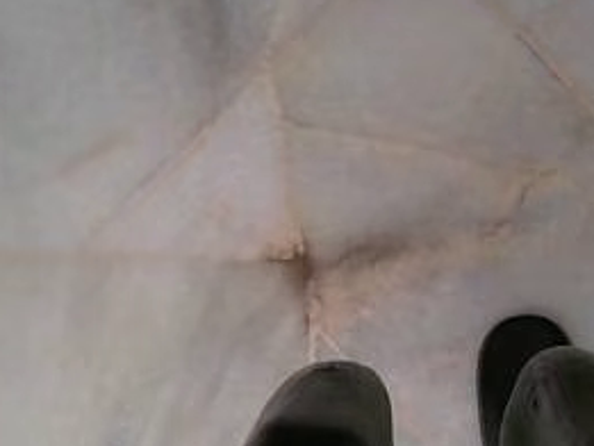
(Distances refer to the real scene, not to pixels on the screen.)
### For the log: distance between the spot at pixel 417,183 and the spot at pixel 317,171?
about 7.3 cm

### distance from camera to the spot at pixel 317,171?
about 67.7 cm

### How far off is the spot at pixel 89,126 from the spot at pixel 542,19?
about 33.7 cm

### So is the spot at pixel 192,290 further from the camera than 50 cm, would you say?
yes

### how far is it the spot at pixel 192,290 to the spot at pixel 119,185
about 9.5 cm

